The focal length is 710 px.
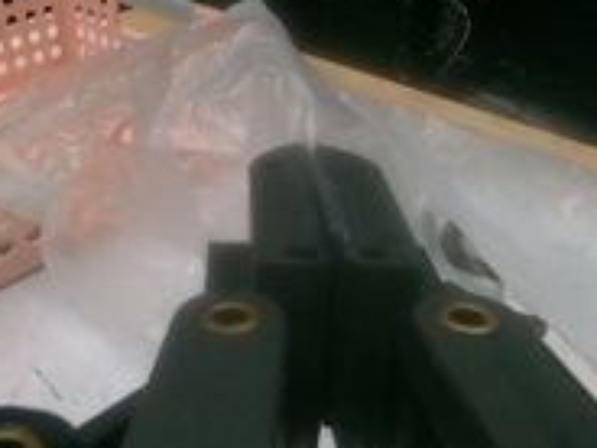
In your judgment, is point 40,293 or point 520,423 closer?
point 520,423

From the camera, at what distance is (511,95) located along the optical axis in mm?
1935

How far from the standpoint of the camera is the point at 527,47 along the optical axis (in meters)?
1.95

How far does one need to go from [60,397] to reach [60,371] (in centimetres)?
1.4

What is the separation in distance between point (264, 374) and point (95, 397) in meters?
0.23

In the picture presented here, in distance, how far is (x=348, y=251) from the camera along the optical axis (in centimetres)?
8.0

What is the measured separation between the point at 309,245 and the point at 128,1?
16.58 inches

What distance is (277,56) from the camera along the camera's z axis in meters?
0.15

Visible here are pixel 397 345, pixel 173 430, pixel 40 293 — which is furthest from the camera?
pixel 40 293

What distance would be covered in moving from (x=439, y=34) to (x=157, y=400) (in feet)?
6.60

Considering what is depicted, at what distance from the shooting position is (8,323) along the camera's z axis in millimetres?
310

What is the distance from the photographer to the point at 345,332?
8.0 cm

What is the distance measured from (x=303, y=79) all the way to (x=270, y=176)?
5.1 centimetres

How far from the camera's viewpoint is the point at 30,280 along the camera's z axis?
1.094ft

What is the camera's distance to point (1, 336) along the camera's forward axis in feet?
1.00

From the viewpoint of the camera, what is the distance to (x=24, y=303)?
0.32 metres

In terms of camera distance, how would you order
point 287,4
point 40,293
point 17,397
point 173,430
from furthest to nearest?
point 287,4
point 40,293
point 17,397
point 173,430

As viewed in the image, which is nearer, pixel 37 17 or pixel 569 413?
pixel 569 413

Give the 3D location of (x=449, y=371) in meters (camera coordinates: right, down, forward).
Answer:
(0.014, 0.013, 0.066)

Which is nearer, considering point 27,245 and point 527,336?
point 527,336

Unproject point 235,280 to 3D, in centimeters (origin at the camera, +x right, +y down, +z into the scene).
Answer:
(-0.8, 0.7, 8.3)

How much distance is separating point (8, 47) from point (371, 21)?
1.30m

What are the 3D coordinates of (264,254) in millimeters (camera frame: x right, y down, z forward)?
(-4, 3, 81)
